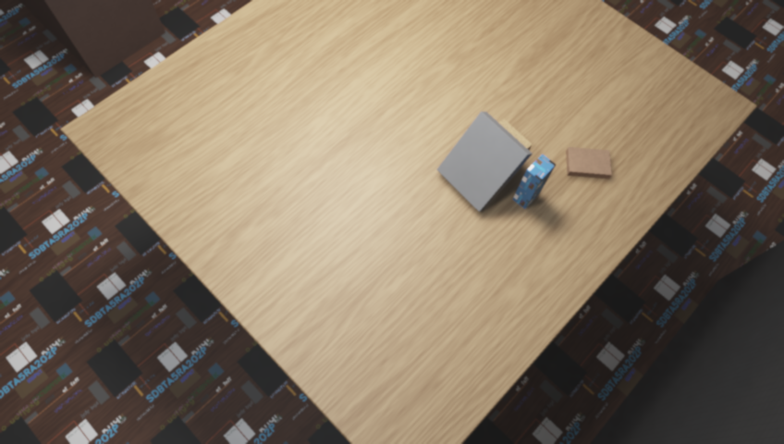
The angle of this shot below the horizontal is 65 degrees.
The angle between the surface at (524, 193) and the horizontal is 90 degrees.
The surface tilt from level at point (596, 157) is 0 degrees.
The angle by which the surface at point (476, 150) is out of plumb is 42 degrees.
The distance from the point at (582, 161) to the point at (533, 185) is 184 mm.
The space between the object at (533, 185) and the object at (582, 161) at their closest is 78 mm.
